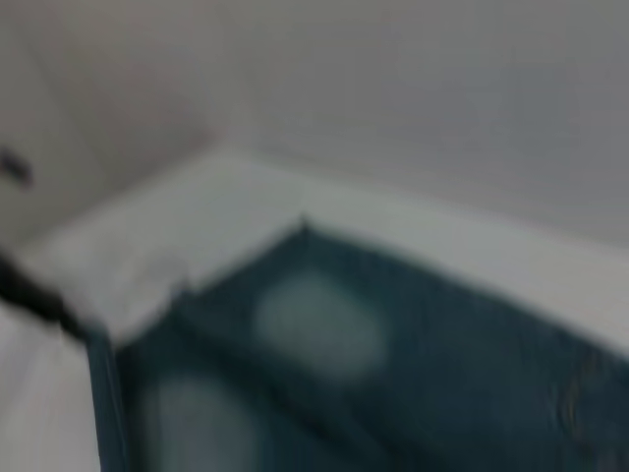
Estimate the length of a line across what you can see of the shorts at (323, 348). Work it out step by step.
Real span ≈ 43.0 cm
Edge pixels: (121, 348), (605, 348)
Apparent span = 605 - 121 = 484 px
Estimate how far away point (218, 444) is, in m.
0.451
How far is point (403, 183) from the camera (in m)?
0.675
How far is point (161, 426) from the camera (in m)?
0.485
